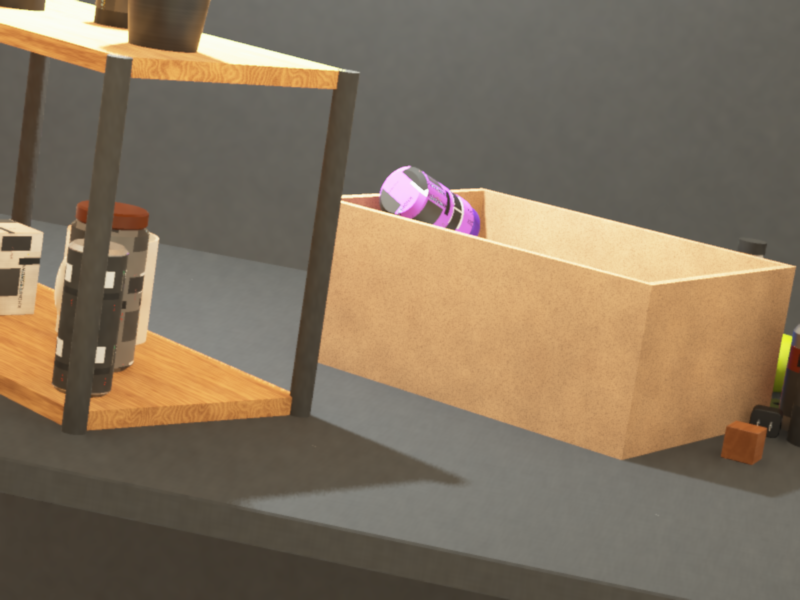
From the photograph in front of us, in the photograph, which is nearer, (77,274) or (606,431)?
(77,274)

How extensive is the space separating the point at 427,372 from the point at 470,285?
0.104m

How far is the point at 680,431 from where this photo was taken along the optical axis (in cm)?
214.7

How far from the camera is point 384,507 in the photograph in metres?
1.795

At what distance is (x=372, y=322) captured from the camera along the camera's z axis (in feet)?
7.302

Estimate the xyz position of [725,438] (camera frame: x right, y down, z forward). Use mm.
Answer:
(317, 135, 2125)

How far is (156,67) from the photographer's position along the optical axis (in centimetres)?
184.5

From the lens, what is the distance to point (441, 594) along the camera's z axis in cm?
297.5

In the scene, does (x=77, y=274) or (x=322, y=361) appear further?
(x=322, y=361)

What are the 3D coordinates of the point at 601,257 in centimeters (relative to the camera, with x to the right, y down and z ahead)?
(22.1, -4.7, 239.9)

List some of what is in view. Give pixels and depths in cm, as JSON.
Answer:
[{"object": "plug", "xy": [767, 419], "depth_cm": 223.8}, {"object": "jar", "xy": [427, 202], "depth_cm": 226.9}]

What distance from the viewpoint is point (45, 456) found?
70.61 inches

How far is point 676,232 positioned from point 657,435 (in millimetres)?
761

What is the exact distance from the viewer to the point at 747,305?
2.201 m

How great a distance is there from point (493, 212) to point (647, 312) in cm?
47.4

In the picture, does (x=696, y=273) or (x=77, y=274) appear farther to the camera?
(x=696, y=273)

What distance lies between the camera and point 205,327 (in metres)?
2.355

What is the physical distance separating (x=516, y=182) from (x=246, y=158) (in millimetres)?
368
